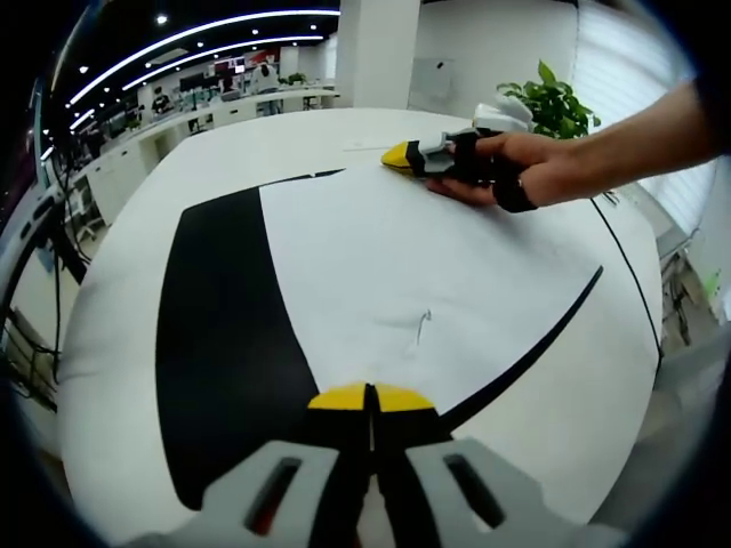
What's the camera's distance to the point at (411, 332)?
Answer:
14.5 cm
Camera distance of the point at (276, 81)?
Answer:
295.6 cm
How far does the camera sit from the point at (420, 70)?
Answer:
243.1 cm
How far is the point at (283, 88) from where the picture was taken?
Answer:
345.3 cm
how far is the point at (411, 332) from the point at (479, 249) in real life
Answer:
11.0 cm
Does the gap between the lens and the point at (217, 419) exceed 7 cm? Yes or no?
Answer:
Yes
